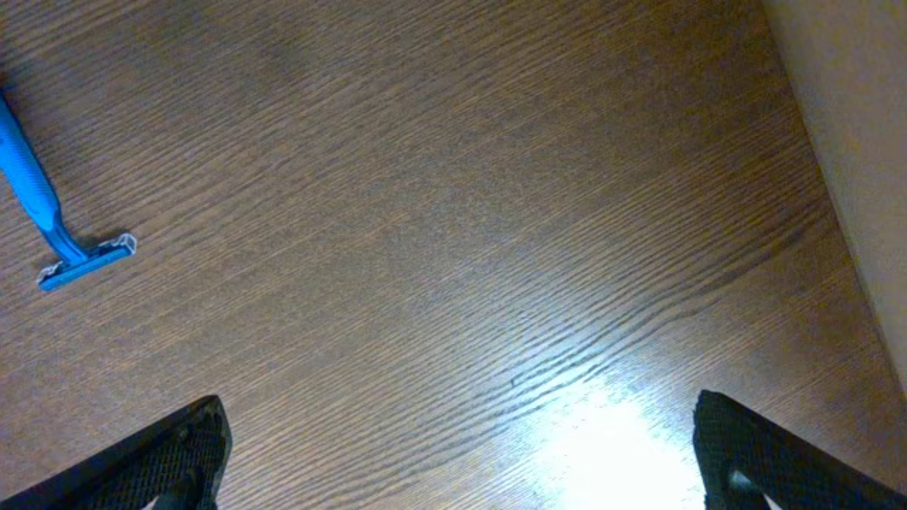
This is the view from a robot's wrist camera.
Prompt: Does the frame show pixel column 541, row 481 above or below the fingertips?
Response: below

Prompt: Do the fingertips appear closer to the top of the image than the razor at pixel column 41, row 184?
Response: no

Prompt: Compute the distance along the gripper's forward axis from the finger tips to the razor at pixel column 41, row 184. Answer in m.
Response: 0.120

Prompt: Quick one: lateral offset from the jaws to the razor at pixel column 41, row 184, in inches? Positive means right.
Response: -7.0

